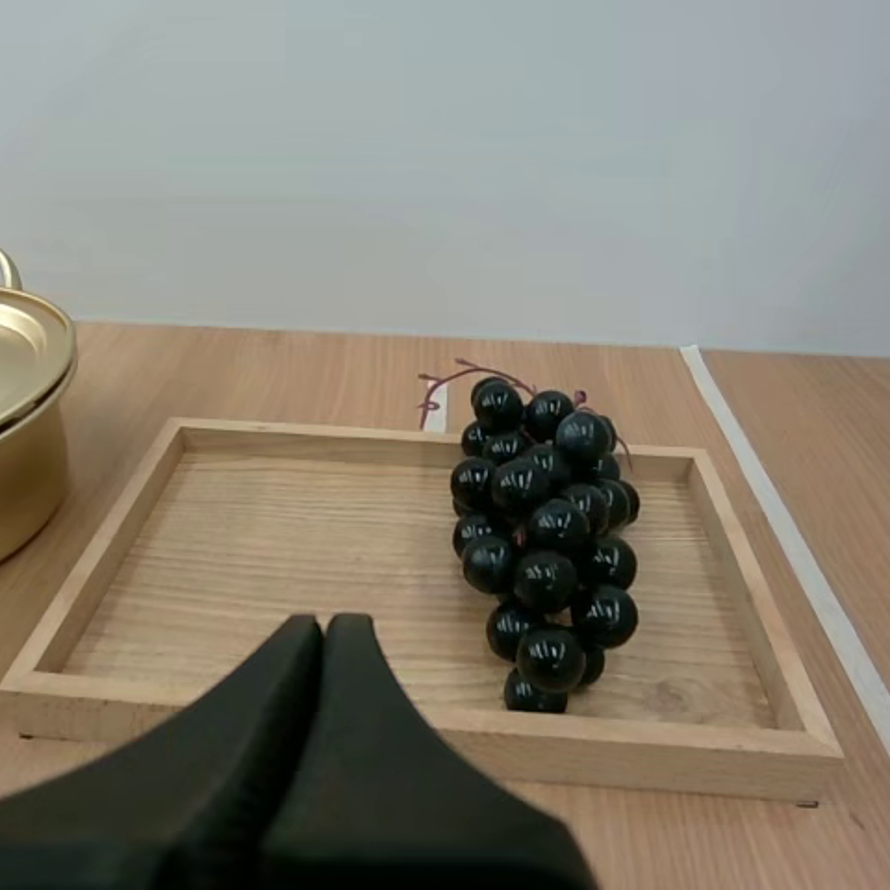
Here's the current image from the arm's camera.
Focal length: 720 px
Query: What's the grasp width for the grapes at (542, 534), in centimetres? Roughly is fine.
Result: 2 cm
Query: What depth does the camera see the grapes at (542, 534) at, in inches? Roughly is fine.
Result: 9 in
